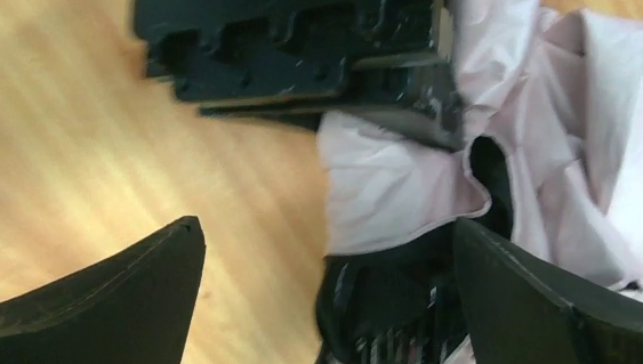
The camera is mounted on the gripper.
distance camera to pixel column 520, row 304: 0.101 m.
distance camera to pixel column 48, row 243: 0.212 m.
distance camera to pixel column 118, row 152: 0.208 m.
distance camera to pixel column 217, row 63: 0.113 m.
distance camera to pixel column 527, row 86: 0.178 m.
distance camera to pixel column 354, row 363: 0.160 m.
